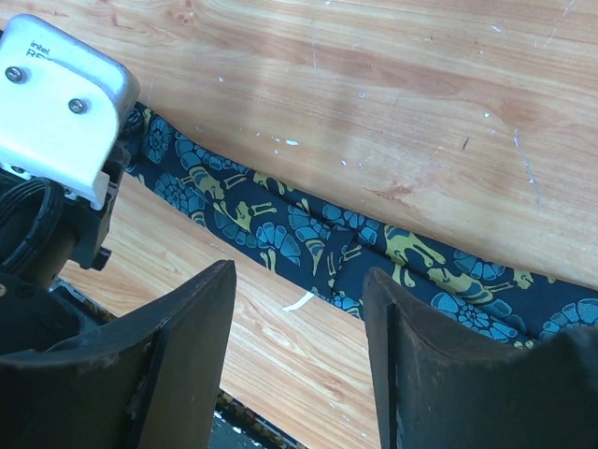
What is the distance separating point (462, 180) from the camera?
0.210 metres

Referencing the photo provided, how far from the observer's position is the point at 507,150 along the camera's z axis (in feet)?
0.645

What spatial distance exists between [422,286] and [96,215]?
0.568 feet

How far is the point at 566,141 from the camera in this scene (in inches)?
7.23

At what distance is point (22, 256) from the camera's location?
179mm

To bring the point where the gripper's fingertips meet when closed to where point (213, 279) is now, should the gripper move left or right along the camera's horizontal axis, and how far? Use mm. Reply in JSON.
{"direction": "left", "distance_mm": 25}

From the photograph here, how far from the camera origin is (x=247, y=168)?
271mm

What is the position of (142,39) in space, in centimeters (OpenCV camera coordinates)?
(-11.9, -14.0, 30.6)

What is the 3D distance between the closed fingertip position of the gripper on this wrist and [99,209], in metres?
0.105

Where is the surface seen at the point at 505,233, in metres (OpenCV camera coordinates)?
(0.108, 0.005, 0.204)

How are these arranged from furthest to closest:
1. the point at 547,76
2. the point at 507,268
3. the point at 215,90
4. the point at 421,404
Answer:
the point at 215,90, the point at 507,268, the point at 547,76, the point at 421,404

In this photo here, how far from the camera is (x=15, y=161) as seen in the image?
14.6cm

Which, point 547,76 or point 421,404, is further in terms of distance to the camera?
point 547,76

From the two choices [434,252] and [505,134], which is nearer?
[505,134]

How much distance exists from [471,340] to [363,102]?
18.0 centimetres

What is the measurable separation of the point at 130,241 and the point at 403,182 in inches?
9.74

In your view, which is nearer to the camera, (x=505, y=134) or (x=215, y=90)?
(x=505, y=134)

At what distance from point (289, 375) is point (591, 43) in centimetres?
26.6

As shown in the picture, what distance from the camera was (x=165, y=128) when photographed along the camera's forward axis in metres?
0.296

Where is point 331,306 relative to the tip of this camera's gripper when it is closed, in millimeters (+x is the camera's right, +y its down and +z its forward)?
(22, 37, 116)

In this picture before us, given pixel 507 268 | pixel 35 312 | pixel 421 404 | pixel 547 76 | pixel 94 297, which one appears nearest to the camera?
pixel 421 404

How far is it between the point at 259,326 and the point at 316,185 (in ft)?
0.387

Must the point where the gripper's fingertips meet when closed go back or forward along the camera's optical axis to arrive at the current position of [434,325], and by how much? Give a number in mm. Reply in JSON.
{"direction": "back", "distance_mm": 64}

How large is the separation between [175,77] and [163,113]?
0.096ft

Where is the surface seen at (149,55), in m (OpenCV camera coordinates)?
(-0.113, -0.128, 0.305)

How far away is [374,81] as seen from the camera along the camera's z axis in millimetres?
224

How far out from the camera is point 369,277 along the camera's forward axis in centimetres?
12.7
